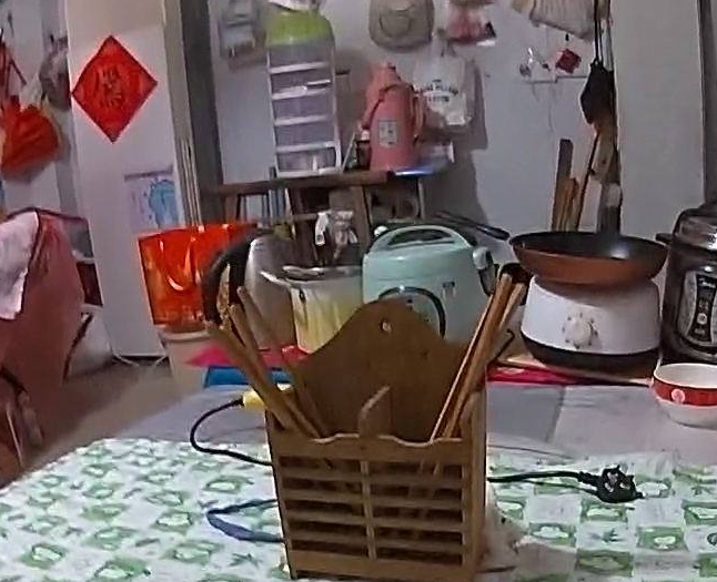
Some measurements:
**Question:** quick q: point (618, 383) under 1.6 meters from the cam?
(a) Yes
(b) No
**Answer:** (a) Yes

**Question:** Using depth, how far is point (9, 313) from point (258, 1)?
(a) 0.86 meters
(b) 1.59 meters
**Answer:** (b) 1.59 meters

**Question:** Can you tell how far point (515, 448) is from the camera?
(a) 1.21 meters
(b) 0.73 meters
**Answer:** (b) 0.73 meters

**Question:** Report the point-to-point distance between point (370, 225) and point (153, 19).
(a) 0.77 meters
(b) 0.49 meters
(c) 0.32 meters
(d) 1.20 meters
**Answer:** (d) 1.20 meters

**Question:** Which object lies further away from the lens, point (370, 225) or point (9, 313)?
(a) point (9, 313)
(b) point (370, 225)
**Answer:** (b) point (370, 225)

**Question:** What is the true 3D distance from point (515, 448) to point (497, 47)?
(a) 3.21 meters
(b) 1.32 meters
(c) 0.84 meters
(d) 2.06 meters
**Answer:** (d) 2.06 meters

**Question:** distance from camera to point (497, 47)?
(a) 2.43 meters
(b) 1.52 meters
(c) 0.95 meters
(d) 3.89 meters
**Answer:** (a) 2.43 meters

